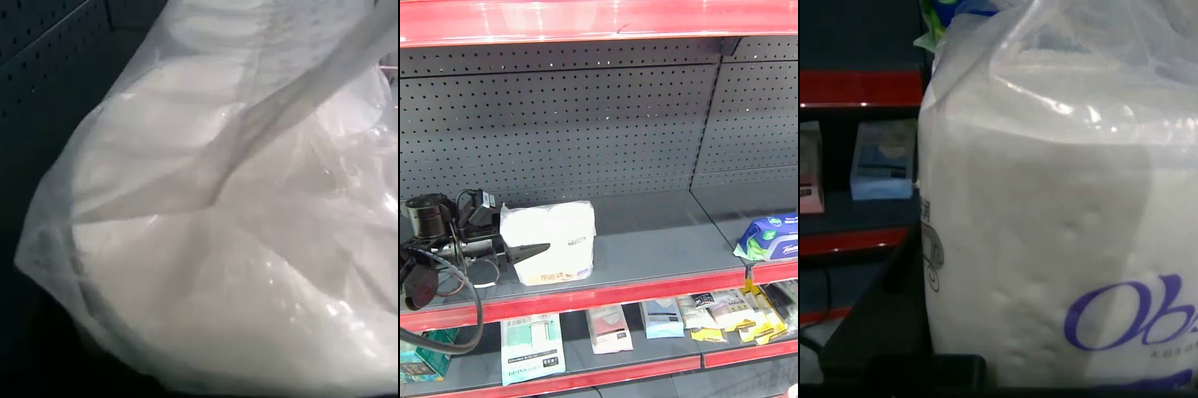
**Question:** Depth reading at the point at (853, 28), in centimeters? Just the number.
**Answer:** 43.4

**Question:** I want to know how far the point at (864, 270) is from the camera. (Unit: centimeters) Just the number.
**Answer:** 106.7

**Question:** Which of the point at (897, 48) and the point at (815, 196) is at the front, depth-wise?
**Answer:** point at (897, 48)

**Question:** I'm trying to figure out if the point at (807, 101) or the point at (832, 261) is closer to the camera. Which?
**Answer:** point at (807, 101)

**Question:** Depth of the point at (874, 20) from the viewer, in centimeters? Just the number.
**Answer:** 44.6

